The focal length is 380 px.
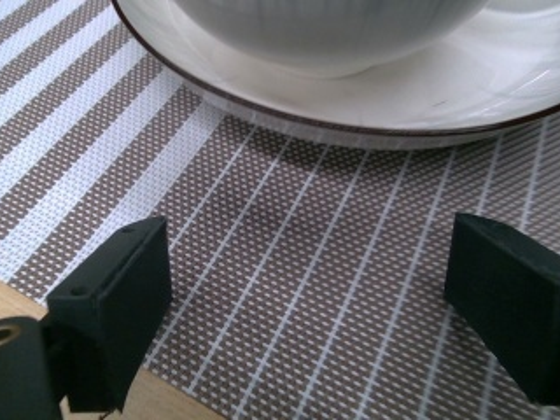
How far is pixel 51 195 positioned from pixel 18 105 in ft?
0.148

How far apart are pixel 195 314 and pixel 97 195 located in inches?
2.03

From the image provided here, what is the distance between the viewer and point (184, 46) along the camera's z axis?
0.144 m

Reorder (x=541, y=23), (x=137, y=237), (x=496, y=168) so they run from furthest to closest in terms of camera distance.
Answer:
(x=541, y=23)
(x=496, y=168)
(x=137, y=237)

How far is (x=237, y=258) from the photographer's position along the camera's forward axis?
112mm

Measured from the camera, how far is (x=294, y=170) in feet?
0.416

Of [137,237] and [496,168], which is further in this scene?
[496,168]

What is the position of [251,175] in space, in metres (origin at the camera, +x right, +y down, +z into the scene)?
(-0.010, -0.011, 0.126)

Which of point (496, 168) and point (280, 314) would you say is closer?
point (280, 314)

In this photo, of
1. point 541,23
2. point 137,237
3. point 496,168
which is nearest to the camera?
point 137,237

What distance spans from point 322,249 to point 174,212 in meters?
0.047

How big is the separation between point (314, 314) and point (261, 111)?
5.7 cm

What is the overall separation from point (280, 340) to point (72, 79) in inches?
4.94

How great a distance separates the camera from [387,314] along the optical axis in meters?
0.105

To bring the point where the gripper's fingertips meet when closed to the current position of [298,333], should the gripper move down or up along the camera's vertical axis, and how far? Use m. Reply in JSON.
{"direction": "down", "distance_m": 0.027}

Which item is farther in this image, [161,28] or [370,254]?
[161,28]

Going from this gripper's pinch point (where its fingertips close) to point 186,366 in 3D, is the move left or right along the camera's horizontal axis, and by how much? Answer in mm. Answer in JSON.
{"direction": "left", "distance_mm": 32}

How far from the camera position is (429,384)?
0.096 meters

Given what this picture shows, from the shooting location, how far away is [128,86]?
0.473 feet

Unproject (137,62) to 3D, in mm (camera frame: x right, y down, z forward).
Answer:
(-57, -59, 151)

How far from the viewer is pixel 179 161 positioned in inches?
5.03

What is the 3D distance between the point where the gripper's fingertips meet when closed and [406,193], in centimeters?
3.7

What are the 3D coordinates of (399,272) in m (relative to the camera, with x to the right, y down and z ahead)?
(0.035, 0.018, 0.110)

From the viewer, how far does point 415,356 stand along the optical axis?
0.326 feet

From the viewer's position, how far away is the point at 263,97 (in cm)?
14.0

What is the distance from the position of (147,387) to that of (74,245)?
0.156ft

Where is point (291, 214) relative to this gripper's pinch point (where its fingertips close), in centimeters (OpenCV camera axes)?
(-0.5, -0.5, 0.7)
